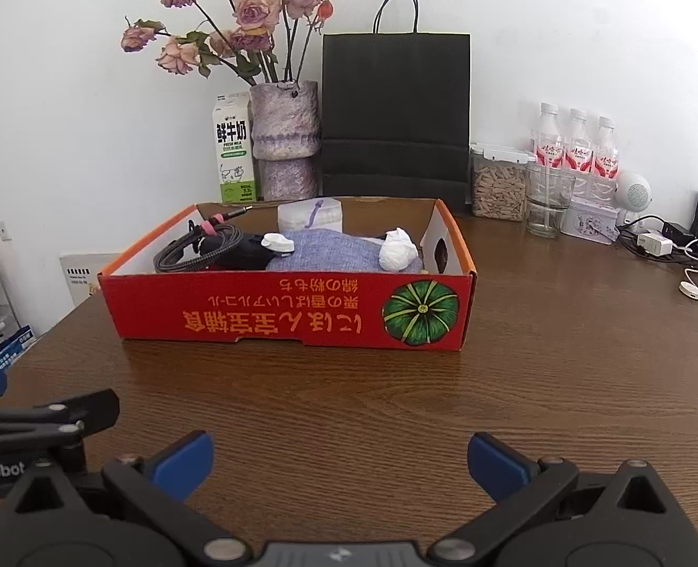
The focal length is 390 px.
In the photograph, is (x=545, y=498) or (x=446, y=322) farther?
(x=446, y=322)

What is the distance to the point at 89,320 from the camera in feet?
1.269

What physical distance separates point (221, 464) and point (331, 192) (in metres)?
0.566

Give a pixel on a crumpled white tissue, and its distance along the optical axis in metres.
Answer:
[396, 252], 0.337 metres

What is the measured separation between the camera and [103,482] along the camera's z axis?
69mm

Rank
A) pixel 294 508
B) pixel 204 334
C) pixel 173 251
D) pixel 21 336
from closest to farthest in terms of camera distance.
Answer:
1. pixel 294 508
2. pixel 204 334
3. pixel 173 251
4. pixel 21 336

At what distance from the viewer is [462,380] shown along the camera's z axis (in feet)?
0.940

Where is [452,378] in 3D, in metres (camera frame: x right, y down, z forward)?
(0.080, 0.072, 0.288)

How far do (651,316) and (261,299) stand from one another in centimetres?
44.2

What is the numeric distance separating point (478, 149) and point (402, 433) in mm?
542

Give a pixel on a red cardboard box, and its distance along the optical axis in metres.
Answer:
[289, 317], 0.313 metres

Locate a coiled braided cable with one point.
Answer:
(196, 252)

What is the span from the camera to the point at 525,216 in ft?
2.173

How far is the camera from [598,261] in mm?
515

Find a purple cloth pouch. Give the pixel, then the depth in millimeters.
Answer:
(325, 257), 344 millimeters

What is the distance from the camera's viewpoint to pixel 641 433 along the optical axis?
0.723 ft

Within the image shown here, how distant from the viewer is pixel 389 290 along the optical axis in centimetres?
29.3

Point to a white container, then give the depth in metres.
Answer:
[310,215], 0.402 metres

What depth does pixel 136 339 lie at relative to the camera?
0.345 m

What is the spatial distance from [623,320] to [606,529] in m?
0.413

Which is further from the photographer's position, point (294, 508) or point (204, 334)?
point (204, 334)

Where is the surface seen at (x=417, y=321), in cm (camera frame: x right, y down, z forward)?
(5.4, 3.0, 30.5)
